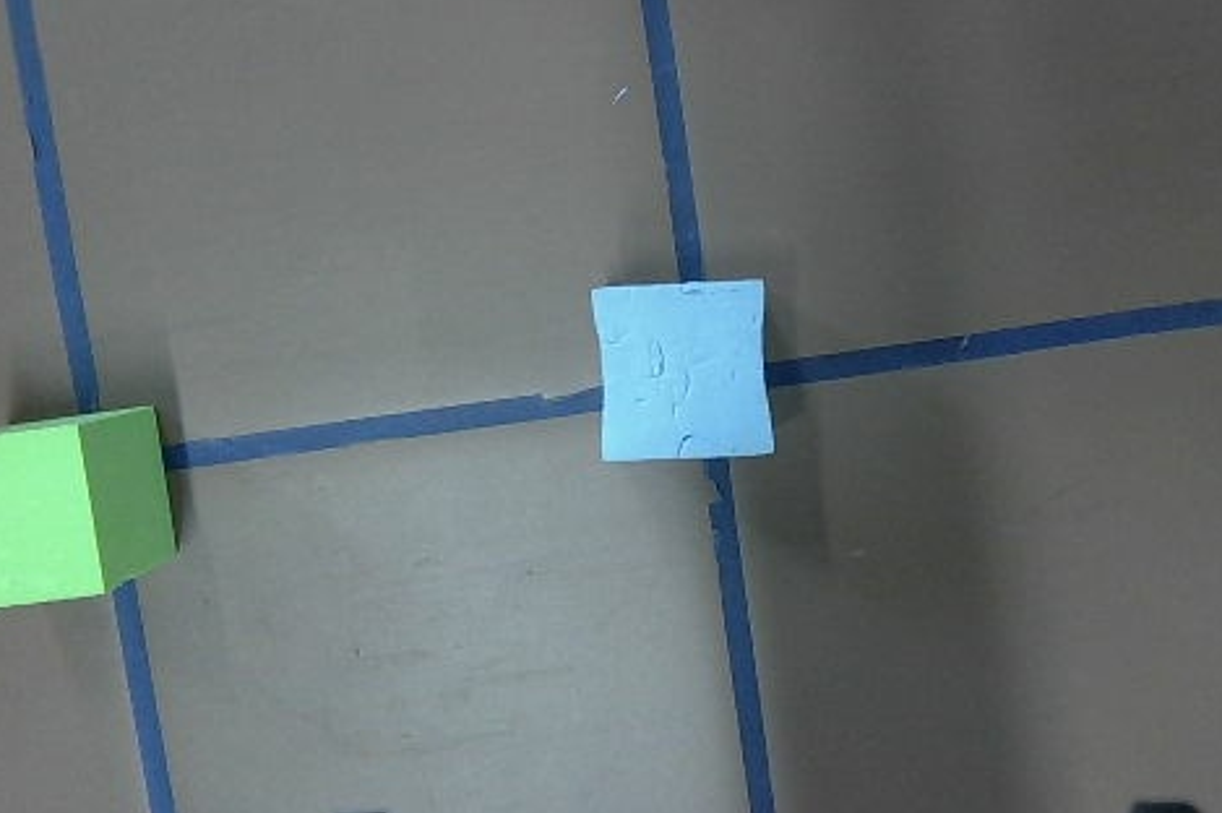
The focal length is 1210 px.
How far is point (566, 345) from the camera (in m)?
0.472
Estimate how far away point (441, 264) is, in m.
0.470
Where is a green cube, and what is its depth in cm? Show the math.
Pixel: (40, 512)
Opposite edges: (31, 423), (57, 598)
Size in pixels = √((57 - 31)² + (598 - 423)²) = 177 px
Actual size ≈ 6.3 cm
Depth = focal length × actual size / size in pixels = 1210 × 6.3 / 177 = 43.1 cm
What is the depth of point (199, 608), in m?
0.485
